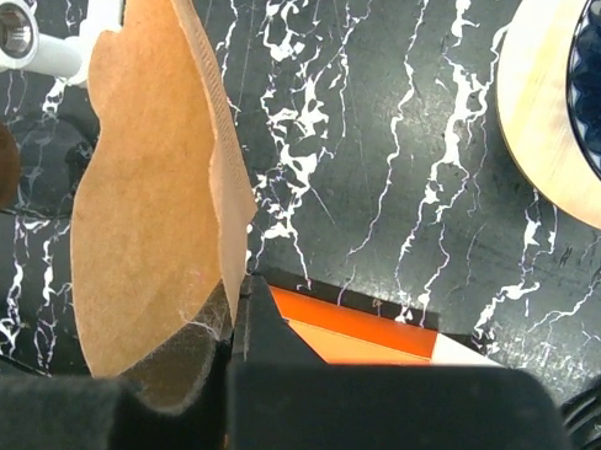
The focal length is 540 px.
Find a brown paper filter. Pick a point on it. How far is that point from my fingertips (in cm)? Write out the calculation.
Where the fingertips would meet: at (239, 288), depth ≈ 14.9 cm
Brown paper filter: at (164, 198), depth ≈ 12.4 cm
Ahead = object depth - fingertip depth = 12.4 - 14.9 = -2.5 cm
Right of the fingertips ≈ -1.6 cm
Down from the fingertips ≈ -2.4 cm
Distance = √(ahead² + right² + down²) = √((-2.5)² + (-1.6)² + (-2.4)²) = 3.8 cm
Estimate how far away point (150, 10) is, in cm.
11.7
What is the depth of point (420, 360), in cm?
31.1
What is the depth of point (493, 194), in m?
0.340
